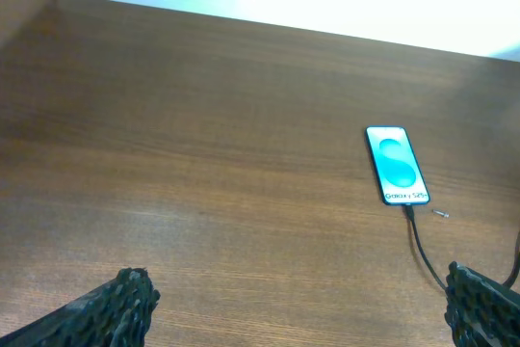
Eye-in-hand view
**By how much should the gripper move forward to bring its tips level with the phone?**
Approximately 39.0 cm

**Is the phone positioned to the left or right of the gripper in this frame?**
Right

